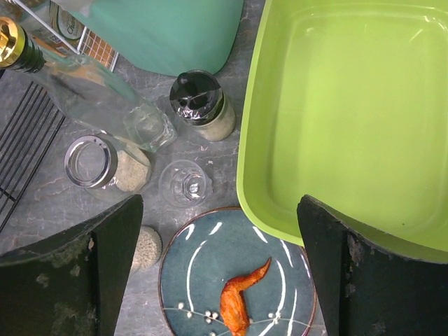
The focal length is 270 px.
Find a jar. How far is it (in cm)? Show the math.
Position in the image: (105, 166)
Endpoints: (66, 152), (145, 183)
Apparent size = √((145 - 66)² + (183 - 152)²) = 85 px
True size ≈ 11.5 cm
Distance from the camera = focal length × true size / apparent size = 270 × 11.5 / 85 = 36.5 cm
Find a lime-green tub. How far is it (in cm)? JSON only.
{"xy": [346, 115], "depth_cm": 38.4}
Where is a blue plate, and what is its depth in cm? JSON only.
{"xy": [218, 246], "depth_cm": 38.9}
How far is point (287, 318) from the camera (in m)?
0.355
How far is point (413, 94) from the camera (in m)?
0.370
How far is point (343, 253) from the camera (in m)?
0.095
